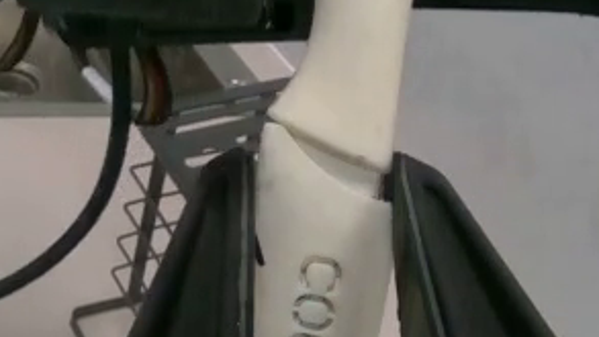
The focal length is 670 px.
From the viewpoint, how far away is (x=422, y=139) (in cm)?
83.9

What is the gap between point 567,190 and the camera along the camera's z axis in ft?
2.231

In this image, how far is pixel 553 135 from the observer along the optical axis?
2.267 ft

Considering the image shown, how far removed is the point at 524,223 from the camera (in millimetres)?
721

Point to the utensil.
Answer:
(326, 297)

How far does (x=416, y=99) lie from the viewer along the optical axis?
2.761 ft

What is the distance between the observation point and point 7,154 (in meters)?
0.657

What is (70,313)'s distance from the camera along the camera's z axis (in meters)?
0.531

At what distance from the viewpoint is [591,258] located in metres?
0.660
